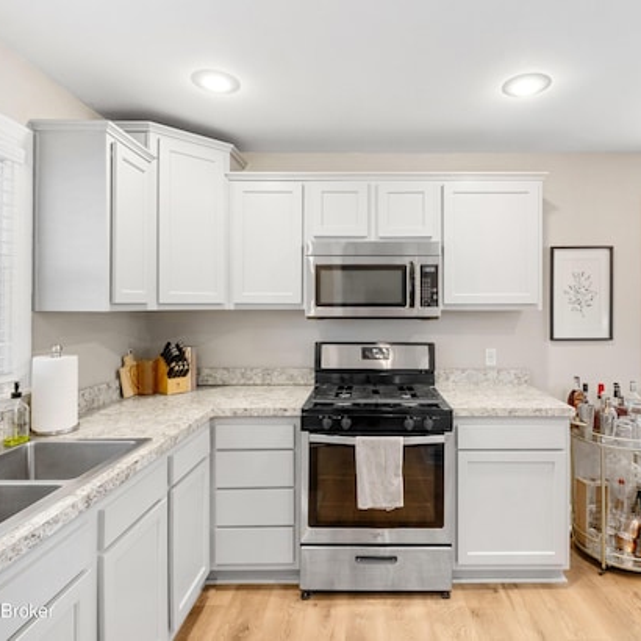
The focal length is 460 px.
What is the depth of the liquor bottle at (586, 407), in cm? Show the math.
Endpoints: (585, 383), (585, 436)
Physical span ≈ 30.9 cm
Span in the image = 436 − 383 = 53 px
Distance = focal length × physical span / span in the image = 460 × 30.9 / 53 = 268.2 cm
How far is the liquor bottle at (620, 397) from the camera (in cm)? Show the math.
Endpoints: (613, 382), (623, 416)
Physical span ≈ 19.8 cm
Span in the image = √((623 − 613)² + (416 − 382)²) = 35 px
Distance = focal length × physical span / span in the image = 460 × 19.8 / 35 = 260.2 cm
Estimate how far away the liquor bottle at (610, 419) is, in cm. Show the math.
Endpoints: (612, 397), (605, 435)
Physical span ≈ 21.6 cm
Span in the image = √((612 − 605)² + (435 − 397)²) = 39 px
Distance = focal length × physical span / span in the image = 460 × 21.6 / 39 = 254.8 cm
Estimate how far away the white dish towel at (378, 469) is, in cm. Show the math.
Endpoints: (378, 436), (378, 510)
Physical span ≈ 35.7 cm
Span in the image = 510 − 436 = 74 px
Distance = focal length × physical span / span in the image = 460 × 35.7 / 74 = 221.9 cm
